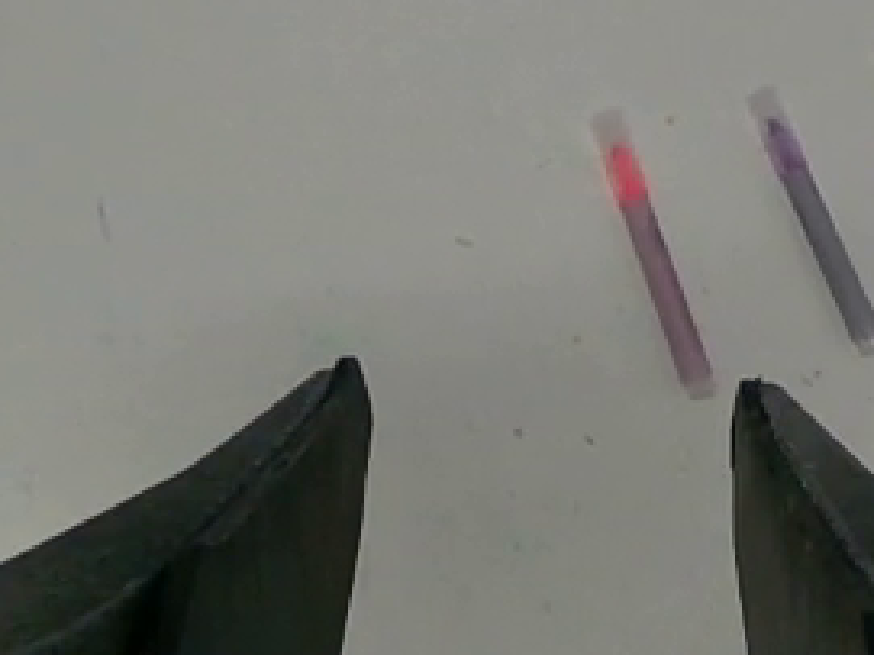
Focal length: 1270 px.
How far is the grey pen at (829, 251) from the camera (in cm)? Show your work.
Physical span ≈ 12.2 cm
Edges: (758, 90), (873, 350)
Apparent span = √((873 − 758)² + (350 − 90)²) = 284 px
Depth = focal length × physical span / apparent span = 1270 × 12.2 / 284 = 54.6 cm
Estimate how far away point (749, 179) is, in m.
0.523
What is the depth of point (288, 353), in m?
0.436
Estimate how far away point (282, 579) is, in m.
0.108
